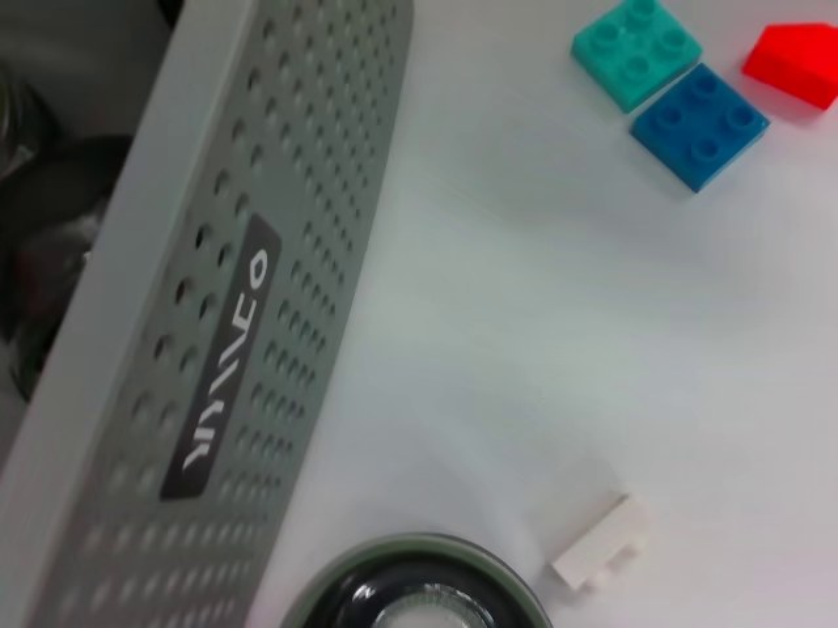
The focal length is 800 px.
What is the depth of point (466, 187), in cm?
27.9
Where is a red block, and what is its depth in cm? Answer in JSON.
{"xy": [795, 59], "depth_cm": 26.5}
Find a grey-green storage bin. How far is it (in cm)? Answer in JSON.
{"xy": [236, 327], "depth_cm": 16.3}
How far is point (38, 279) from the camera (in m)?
0.209
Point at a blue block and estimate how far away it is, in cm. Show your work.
Location: (701, 126)
Endpoints: (661, 160), (736, 93)
Size in pixels = √((736 − 661)² + (160 − 93)²) = 101 px
Actual size ≈ 3.3 cm
Distance = focal length × actual size / size in pixels = 800 × 3.3 / 101 = 26.1 cm
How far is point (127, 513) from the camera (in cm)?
13.9
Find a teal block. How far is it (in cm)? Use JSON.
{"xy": [634, 51], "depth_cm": 27.6}
